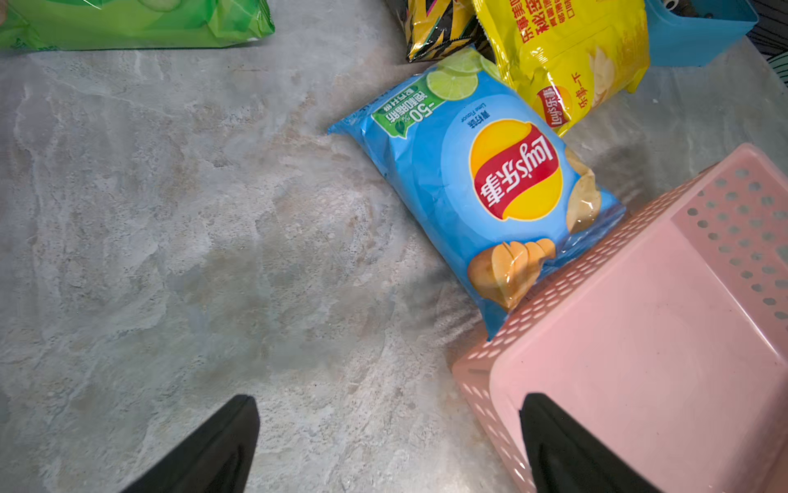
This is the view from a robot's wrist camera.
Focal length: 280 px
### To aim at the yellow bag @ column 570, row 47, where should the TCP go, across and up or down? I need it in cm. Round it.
17 cm to the right, 13 cm up

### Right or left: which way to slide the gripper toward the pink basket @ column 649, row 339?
right

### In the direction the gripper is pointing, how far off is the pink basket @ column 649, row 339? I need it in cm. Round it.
13 cm

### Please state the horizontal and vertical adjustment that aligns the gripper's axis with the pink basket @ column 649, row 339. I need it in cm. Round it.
25 cm to the right, 10 cm down

